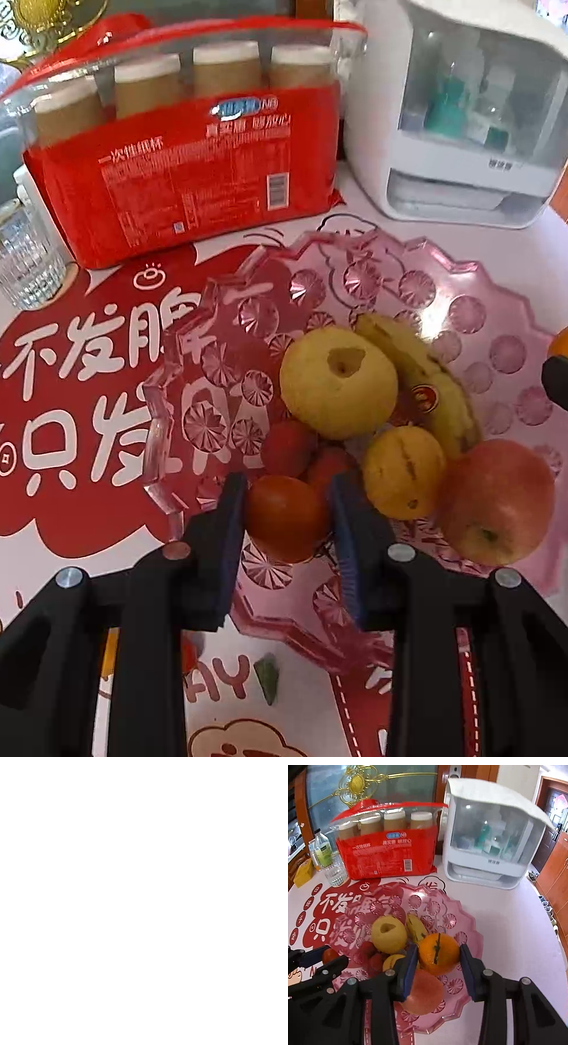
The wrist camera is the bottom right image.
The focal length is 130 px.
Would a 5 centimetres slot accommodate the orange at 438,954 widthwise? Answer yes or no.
yes
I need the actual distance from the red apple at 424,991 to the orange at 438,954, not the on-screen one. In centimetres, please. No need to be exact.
As the crow flies, the red apple at 424,991 to the orange at 438,954 is 7 centimetres.
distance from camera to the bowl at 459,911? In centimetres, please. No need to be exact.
From the viewpoint of this photo, the bowl at 459,911 is 24 centimetres away.
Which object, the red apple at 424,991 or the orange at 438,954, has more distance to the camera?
Given the red apple at 424,991 and the orange at 438,954, the farther one from the lens is the red apple.
